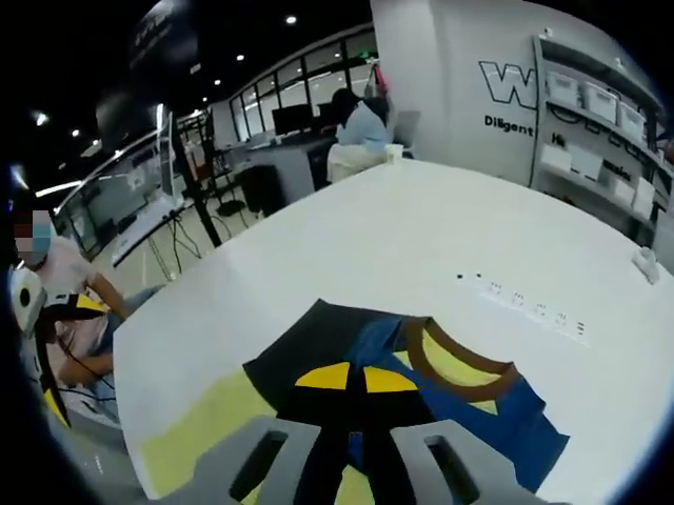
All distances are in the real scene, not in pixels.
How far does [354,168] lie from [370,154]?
0.204 m

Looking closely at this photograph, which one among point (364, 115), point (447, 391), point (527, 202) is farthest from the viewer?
point (364, 115)

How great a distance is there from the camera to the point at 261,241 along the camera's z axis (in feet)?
1.524

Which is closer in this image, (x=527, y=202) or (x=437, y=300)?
(x=437, y=300)

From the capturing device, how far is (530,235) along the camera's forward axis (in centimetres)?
36.6

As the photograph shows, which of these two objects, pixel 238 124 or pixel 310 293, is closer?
pixel 310 293

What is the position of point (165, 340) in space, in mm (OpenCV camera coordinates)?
(-314, 132, 269)

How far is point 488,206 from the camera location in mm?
475

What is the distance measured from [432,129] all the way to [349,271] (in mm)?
2229

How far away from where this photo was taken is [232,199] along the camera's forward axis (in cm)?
306.7

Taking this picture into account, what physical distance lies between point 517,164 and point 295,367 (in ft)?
8.191

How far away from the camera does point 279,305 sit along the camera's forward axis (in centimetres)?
31.2

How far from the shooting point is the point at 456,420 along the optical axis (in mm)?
155

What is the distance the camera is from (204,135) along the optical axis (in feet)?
6.659

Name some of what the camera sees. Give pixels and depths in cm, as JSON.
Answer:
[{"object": "shirt", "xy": [442, 405], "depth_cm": 17.2}, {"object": "brown-edged collar", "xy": [458, 363], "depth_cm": 20.5}]

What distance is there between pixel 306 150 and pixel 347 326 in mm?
1894

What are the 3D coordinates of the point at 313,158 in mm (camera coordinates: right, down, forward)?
(-325, -955, 1849)

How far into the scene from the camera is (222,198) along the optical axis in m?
3.260
